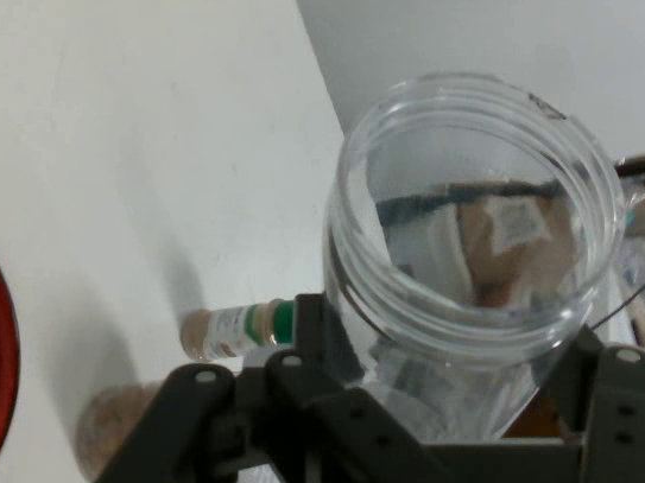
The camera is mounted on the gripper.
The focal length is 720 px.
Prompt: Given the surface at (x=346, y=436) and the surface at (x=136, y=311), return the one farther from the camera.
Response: the surface at (x=136, y=311)

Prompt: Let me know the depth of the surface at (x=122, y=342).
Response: 18.0 inches

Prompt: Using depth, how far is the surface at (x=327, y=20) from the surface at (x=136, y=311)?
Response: 27.0 inches

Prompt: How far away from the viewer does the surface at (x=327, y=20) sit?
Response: 40.8 inches

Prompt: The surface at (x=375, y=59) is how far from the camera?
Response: 41.7 inches

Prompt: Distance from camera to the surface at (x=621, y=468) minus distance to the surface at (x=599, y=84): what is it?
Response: -35.3 inches

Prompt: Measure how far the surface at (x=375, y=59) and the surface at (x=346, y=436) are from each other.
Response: 39.3 inches

